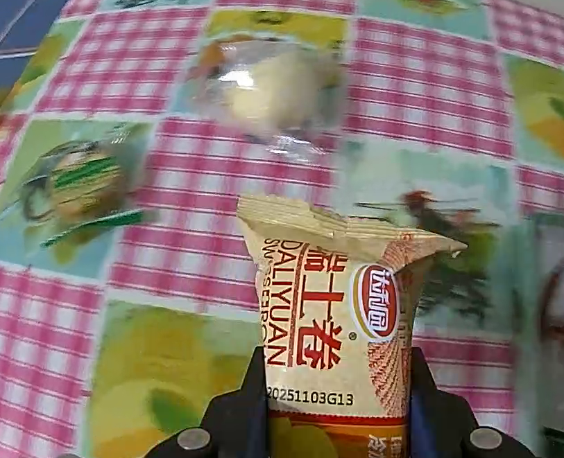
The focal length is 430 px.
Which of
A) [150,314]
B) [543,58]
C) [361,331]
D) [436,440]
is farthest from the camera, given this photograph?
[543,58]

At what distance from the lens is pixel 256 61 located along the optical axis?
245 mm

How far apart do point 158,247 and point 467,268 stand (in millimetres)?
184

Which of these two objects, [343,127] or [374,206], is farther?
[343,127]

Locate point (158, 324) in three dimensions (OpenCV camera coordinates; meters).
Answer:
(-0.069, 0.052, 0.225)

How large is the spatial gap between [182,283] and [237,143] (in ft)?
0.322

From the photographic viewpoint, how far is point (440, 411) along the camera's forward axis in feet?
0.264

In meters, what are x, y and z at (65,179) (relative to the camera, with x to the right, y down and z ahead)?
(-0.138, -0.032, 0.245)

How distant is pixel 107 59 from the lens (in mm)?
317

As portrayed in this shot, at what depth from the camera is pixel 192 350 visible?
219 millimetres

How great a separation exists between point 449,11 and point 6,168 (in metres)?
0.394

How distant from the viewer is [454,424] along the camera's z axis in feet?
0.248

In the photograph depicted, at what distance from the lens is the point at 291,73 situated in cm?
24.4

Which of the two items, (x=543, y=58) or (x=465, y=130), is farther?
(x=543, y=58)

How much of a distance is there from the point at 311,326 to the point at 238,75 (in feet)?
0.616

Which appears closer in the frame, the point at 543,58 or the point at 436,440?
the point at 436,440

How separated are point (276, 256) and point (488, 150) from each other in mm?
225

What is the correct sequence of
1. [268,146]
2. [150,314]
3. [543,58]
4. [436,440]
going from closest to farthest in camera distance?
[436,440] < [150,314] < [268,146] < [543,58]

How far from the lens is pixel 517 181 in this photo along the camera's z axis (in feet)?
0.845

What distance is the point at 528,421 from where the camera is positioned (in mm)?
187

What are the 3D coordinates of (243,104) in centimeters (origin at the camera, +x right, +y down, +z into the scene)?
(-2.3, -7.2, 24.1)

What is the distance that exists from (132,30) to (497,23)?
0.328 m

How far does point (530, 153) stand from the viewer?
26.5 cm
